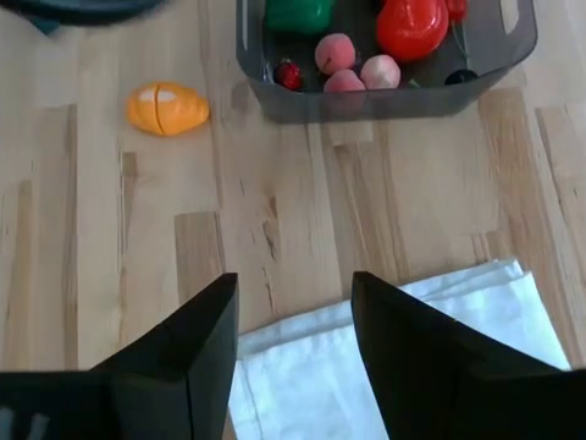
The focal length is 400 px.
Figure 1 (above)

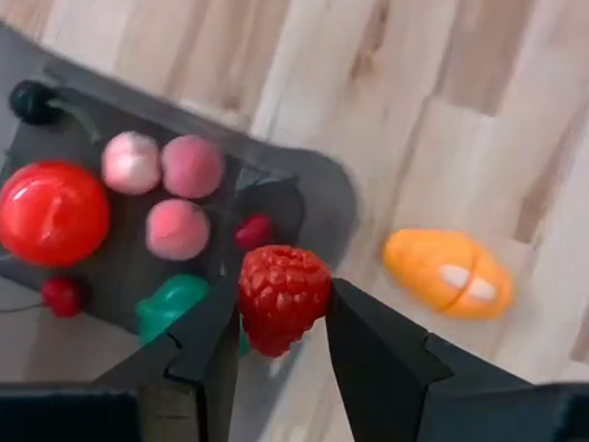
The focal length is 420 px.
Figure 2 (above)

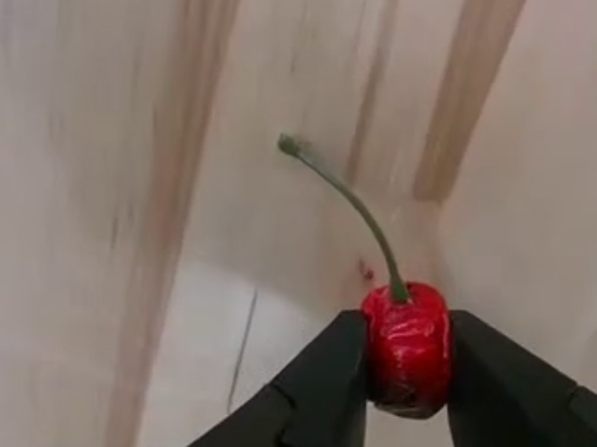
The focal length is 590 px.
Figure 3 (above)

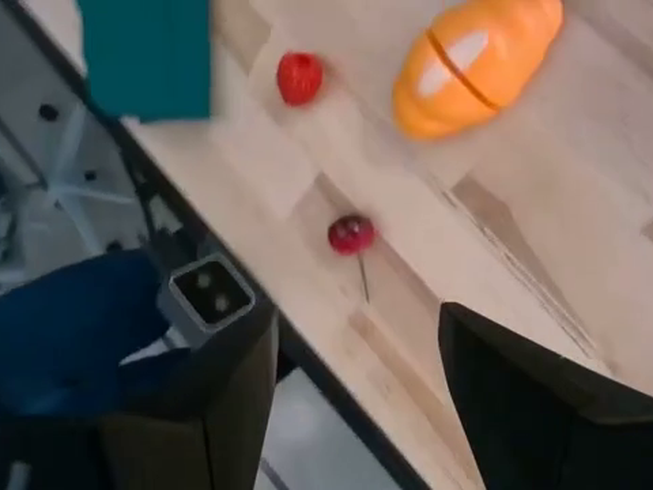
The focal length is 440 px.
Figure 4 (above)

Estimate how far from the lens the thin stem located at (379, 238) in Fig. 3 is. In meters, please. around 0.104 metres
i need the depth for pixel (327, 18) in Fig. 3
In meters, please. around 0.089 metres
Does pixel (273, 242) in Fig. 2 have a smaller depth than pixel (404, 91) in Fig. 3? no
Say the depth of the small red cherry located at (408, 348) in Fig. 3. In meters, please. around 0.094 metres
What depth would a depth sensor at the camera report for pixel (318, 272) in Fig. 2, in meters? around 0.105 metres
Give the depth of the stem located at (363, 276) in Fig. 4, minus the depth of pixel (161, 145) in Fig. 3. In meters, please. 0.150 metres
